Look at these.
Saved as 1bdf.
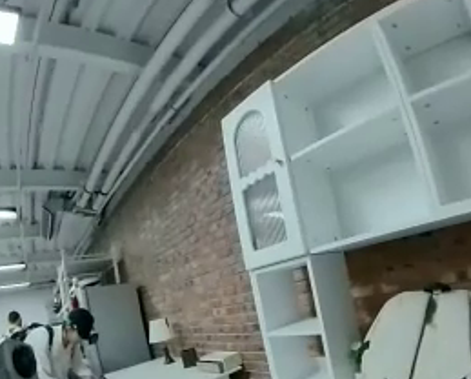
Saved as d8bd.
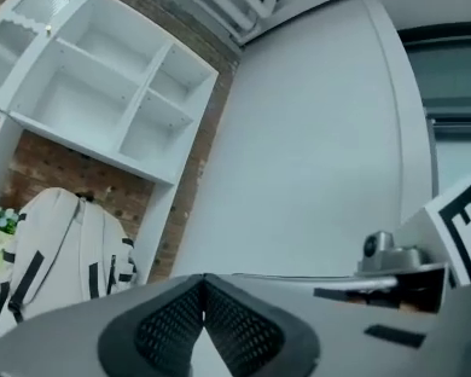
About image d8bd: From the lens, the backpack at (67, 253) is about 1 ft away.
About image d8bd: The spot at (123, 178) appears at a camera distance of 3 ft.
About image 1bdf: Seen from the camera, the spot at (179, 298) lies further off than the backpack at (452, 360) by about 6 ft.
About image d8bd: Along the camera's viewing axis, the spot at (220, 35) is 4 ft out.
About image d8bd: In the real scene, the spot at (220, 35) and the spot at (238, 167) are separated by 4 ft, point to point.
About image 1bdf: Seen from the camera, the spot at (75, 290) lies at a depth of 8 ft.
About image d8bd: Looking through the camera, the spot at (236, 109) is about 4 ft away.
